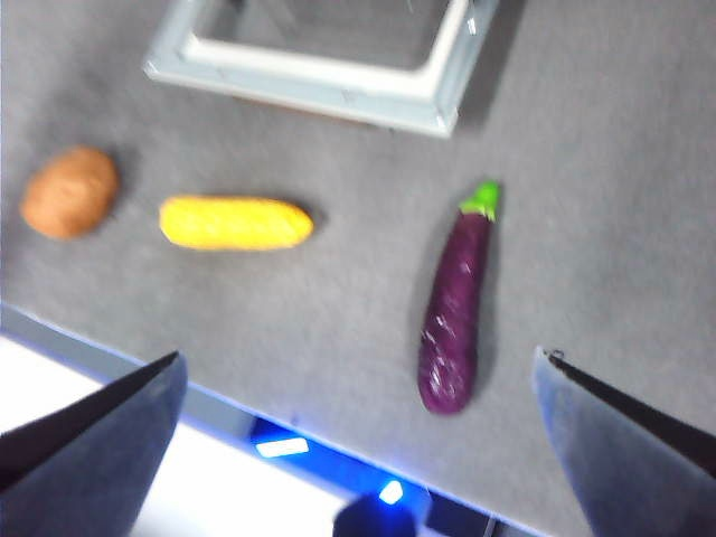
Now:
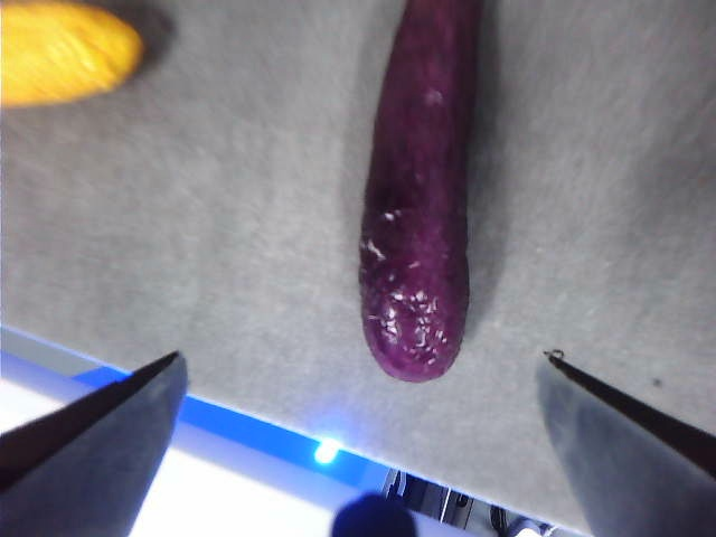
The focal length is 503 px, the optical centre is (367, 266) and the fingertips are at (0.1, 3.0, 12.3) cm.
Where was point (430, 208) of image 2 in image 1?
[459, 319]
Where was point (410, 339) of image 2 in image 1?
[445, 387]
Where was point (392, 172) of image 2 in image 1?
[441, 300]
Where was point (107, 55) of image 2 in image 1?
[298, 230]
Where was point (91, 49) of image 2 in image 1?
[291, 227]
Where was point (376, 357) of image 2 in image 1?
[423, 399]
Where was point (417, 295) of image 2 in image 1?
[450, 363]
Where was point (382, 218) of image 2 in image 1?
[434, 319]
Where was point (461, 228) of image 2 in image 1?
[474, 334]
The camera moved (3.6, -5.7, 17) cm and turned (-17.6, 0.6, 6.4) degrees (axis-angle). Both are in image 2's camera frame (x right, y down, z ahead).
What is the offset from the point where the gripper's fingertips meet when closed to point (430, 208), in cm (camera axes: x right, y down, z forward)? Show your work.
Same point in image 1: (459, 319)
Lens distortion: small
Without the rotation = (459, 319) rotated by (17.6, -0.6, -6.4) degrees = (452, 153)
Disparity in y = 153 − 208 = -55 px
Pixels from centre = 153 − 266 = -113 px
Depth = (focal length × move down − pixels from centre × move ahead) / disparity = (503 × (-5.7) − (-113) × 17) / (-55) = (-2867.1 − (-1921)) / (-55) = -946.1 / (-55) = 17.2 cm
Right of the camera = (x − centre x) × depth / focal length = (430 − 367) × 17.2 / 503 = 2.2 cm
Down from the camera = (y − centre y) × depth / focal length = (208 − 266) × 17.2 / 503 = -2.0 cm
From the fingertips = (right, down, depth) − fingertips = (2.2, -2.0, 17.2) − (0.1, 3.0, 12.3) = (2.1, -5.0, 4.9) cm
Between the fingers? no
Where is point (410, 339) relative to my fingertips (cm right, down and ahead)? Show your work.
Same point in image 1: (445, 387)
Lens distortion: small
Without the rotation = (445, 387) rotated by (17.6, -0.6, -6.4) degrees = (442, 222)
Disparity in y = 222 − 339 = -117 px
Pixels from centre = 222 − 266 = -44 px
Depth = (focal length × move down − pixels from centre × move ahead) / disparity = (503 × (-5.7) − (-44) × 17) / (-117) = (-2867.1 − (-748)) / (-117) = -2119.1 / (-117) = 18.1 cm
Right of the camera = (x − centre x) × depth / focal length = (410 − 367) × 18.1 / 503 = 1.5 cm
Down from the camera = (y − centre y) × depth / focal length = (339 − 266) × 18.1 / 503 = 2.6 cm
From the fingertips = (right, down, depth) − fingertips = (1.5, 2.6, 18.1) − (0.1, 3.0, 12.3) = (1.4, -0.4, 5.8) cm
Between the fingers? no
